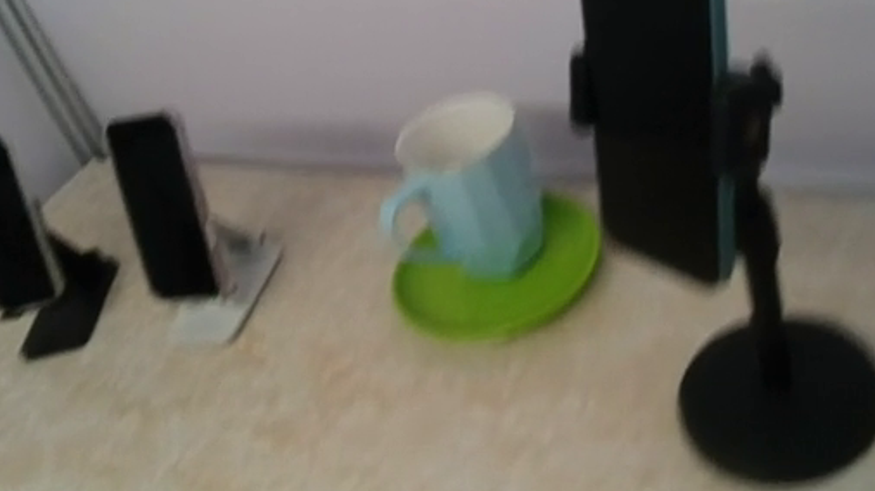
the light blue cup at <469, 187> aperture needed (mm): 93
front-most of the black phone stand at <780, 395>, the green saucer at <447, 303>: black phone stand
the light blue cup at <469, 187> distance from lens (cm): 55
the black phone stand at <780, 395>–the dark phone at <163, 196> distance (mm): 445
